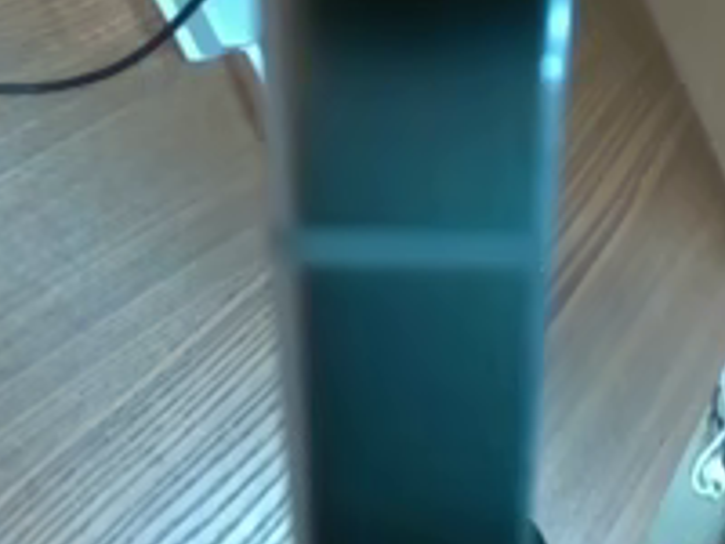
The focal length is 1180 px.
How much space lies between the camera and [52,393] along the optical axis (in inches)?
17.31

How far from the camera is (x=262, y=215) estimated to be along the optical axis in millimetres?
526

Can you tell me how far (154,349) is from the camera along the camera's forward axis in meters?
0.47

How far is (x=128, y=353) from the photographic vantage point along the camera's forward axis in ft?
1.53

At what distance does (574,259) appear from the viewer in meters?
0.70

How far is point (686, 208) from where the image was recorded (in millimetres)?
811

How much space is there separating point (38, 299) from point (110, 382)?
0.04 m

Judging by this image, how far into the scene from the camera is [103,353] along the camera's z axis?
0.46 m

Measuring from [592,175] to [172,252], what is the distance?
0.33 m

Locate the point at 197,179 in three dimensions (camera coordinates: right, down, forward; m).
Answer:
(-0.070, -0.040, 0.504)

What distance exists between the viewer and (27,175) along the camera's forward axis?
17.55 inches

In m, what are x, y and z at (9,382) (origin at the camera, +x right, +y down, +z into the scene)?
(-0.124, 0.038, 0.429)

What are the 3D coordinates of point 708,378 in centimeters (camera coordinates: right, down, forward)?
(23.5, 7.2, 79.4)

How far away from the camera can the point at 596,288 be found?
28.06 inches
